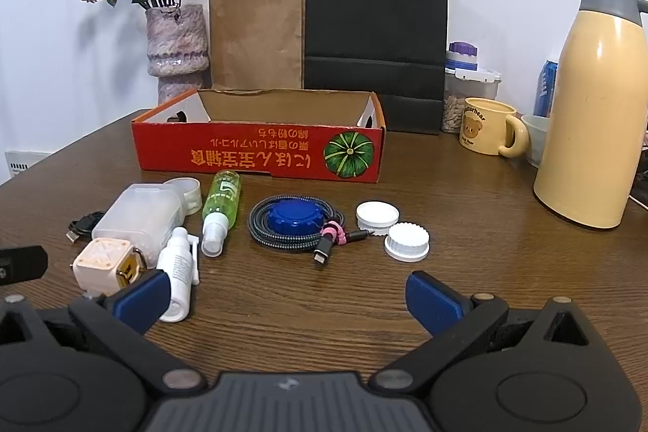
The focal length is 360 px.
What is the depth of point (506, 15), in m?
0.59
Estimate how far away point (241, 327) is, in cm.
23.3
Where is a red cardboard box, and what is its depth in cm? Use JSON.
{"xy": [306, 134], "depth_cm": 41.7}
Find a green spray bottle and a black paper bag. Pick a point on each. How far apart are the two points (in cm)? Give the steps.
Green spray bottle: at (220, 210), depth: about 32.6 cm
Black paper bag: at (376, 11), depth: about 56.0 cm
Gap in the image plane: about 39.0 cm
Depth gap = 56.0 - 32.6 = 23.4 cm
Total distance = sqrt(gap in the image plane^2 + depth gap^2) = sqrt(39.0^2 + 23.4^2) = 45.5 cm
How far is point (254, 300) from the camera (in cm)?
25.8
